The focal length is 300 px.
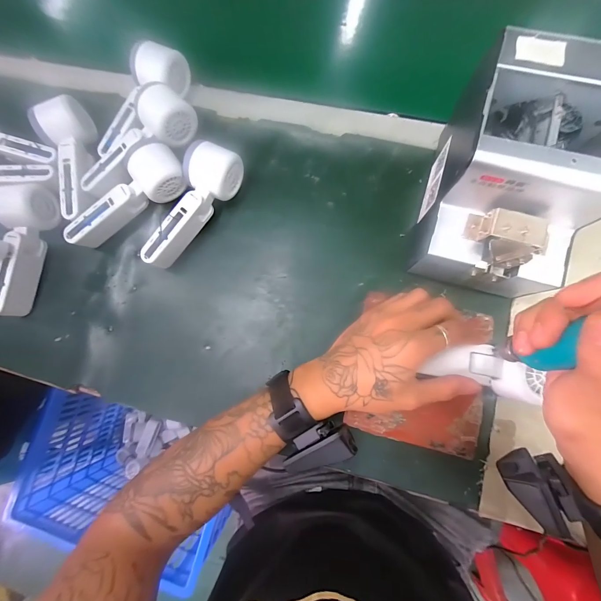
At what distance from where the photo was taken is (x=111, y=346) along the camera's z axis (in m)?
0.37

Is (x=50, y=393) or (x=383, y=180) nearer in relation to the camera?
(x=383, y=180)

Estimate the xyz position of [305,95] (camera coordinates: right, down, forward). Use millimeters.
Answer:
(11, -407, 596)

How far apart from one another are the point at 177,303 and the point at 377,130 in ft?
1.13

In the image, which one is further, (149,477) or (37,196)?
(37,196)

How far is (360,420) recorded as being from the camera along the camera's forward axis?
307mm

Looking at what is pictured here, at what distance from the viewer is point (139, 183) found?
36.1 cm

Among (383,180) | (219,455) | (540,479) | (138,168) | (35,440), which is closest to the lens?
(540,479)

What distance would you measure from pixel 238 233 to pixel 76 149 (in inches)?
9.09

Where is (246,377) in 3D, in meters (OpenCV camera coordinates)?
(-0.065, 0.093, 0.361)

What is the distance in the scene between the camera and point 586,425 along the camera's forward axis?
174 millimetres

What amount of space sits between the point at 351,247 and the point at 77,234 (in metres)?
0.34

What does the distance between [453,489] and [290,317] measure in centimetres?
25.9

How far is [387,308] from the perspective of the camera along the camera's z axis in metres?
0.28

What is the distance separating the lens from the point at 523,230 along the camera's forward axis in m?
0.26

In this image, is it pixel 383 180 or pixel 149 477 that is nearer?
pixel 149 477

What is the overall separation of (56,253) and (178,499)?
0.35 metres

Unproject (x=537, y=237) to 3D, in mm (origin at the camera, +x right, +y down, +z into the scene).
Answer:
(205, -54, 259)

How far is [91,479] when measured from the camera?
836 mm

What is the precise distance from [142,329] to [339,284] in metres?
0.25

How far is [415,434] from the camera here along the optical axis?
0.30m

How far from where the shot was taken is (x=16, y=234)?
36.3 centimetres

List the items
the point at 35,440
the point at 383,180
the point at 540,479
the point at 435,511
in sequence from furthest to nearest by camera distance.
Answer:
the point at 35,440, the point at 435,511, the point at 383,180, the point at 540,479
